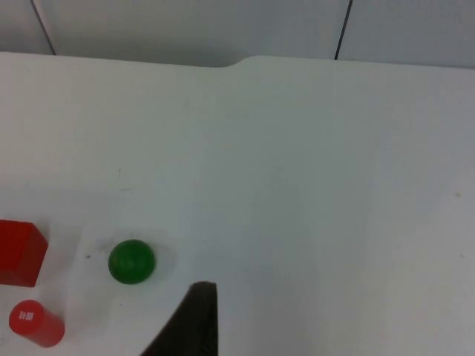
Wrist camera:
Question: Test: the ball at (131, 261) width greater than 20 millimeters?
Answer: Yes

